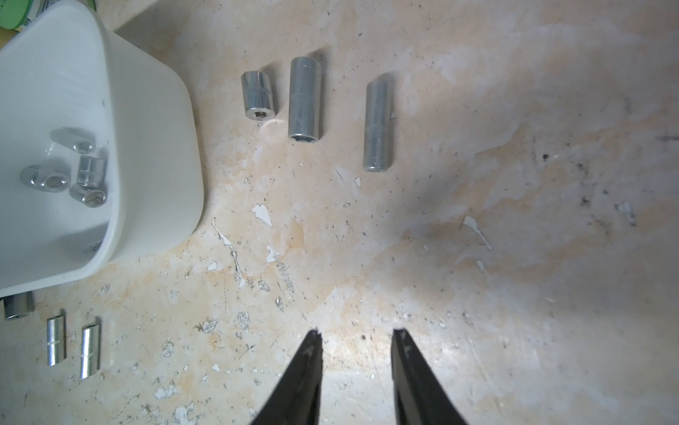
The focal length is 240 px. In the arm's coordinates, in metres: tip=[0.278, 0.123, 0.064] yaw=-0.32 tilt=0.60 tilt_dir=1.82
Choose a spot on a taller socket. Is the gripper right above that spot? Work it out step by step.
Taller socket: at (305, 67)
Where the gripper would land: (381, 297)
Offset right in the image: about -0.043 m
Offset up in the image: about 0.133 m
Image right, in the arm's axes = (cos(yaw), sin(yaw)) = (cos(-0.32), sin(-0.32)) = (0.949, -0.315)
Image up, in the arm's axes = (-sin(yaw), cos(yaw)) = (0.315, 0.949)
Move = offset right * image right + offset up * image up = -0.043 * (0.949, -0.315) + 0.133 * (0.315, 0.949) = (0.001, 0.140) m
Target = tip + move = (0.278, 0.123) + (0.001, 0.140) = (0.279, 0.263) m
Length of the move = sqrt(0.001^2 + 0.140^2) = 0.140 m
Lined up (within 0.02 m)? 0.140 >= 0.02, so no
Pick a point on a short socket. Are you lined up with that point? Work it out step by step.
Short socket: at (90, 165)
Where the gripper would land: (381, 297)
Offset right in the image: about -0.288 m
Offset up in the image: about 0.092 m
Image right, in the arm's axes = (cos(yaw), sin(yaw)) = (cos(-0.32), sin(-0.32)) = (0.949, -0.315)
Image up, in the arm's axes = (-sin(yaw), cos(yaw)) = (0.315, 0.949)
Move = offset right * image right + offset up * image up = -0.288 * (0.949, -0.315) + 0.092 * (0.315, 0.949) = (-0.244, 0.178) m
Target = tip + move = (0.278, 0.123) + (-0.244, 0.178) = (0.034, 0.301) m
Length of the move = sqrt((-0.244)^2 + 0.178^2) = 0.302 m
Lined up (within 0.02 m)? 0.302 >= 0.02, so no
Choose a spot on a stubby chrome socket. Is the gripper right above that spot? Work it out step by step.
Stubby chrome socket: at (258, 95)
Where the gripper would land: (381, 297)
Offset right in the image: about -0.080 m
Offset up in the image: about 0.123 m
Image right, in the arm's axes = (cos(yaw), sin(yaw)) = (cos(-0.32), sin(-0.32)) = (0.949, -0.315)
Image up, in the arm's axes = (-sin(yaw), cos(yaw)) = (0.315, 0.949)
Move = offset right * image right + offset up * image up = -0.080 * (0.949, -0.315) + 0.123 * (0.315, 0.949) = (-0.037, 0.142) m
Target = tip + move = (0.278, 0.123) + (-0.037, 0.142) = (0.241, 0.265) m
Length of the move = sqrt((-0.037)^2 + 0.142^2) = 0.147 m
Lined up (within 0.02 m)? 0.147 >= 0.02, so no
